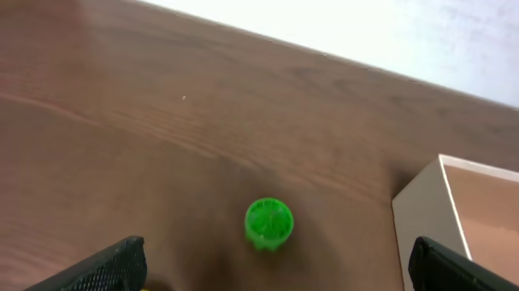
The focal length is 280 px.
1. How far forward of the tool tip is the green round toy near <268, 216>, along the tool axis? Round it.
The green round toy near <268, 216>: 0.17 meters.
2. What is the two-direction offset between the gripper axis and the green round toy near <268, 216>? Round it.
Move 0.01 meters left and 0.12 meters down.
